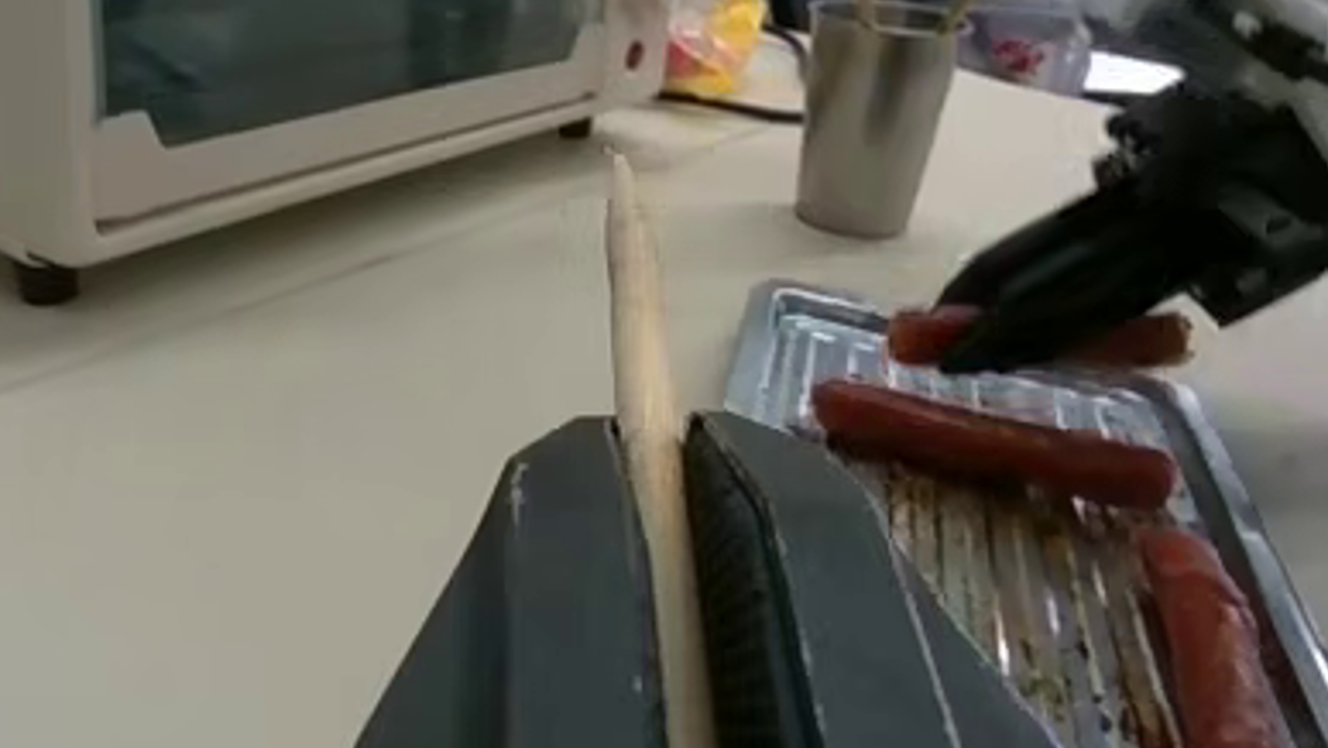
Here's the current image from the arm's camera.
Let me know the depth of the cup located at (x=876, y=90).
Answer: 21.2 in
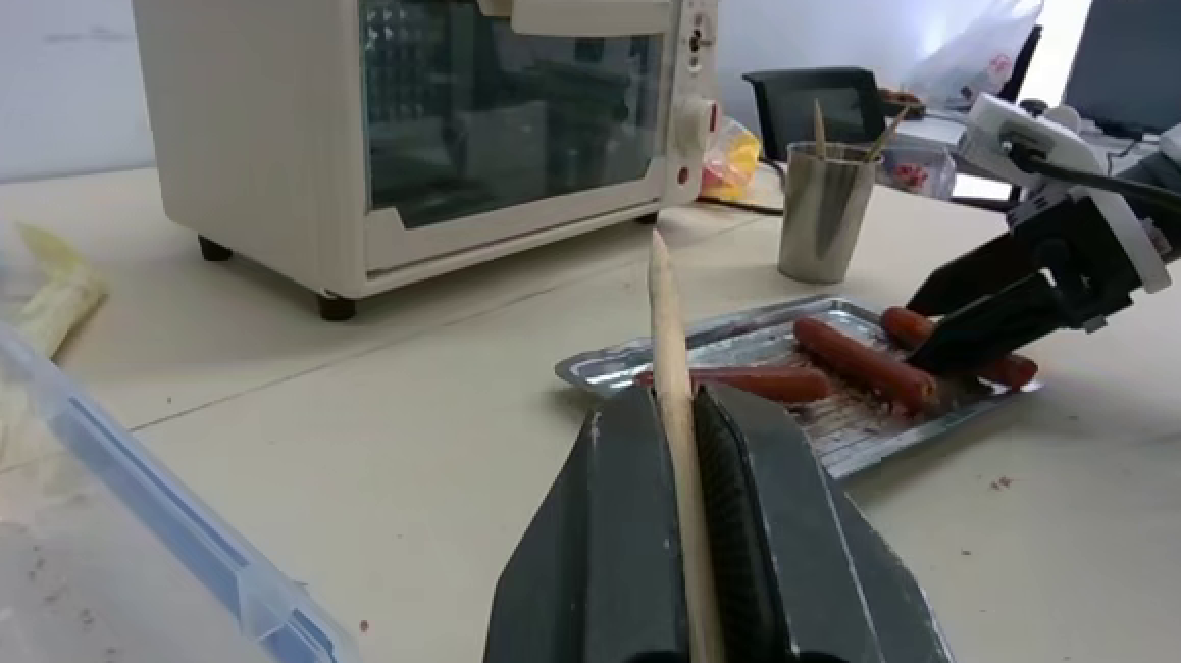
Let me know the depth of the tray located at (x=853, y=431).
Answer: 13.7 in
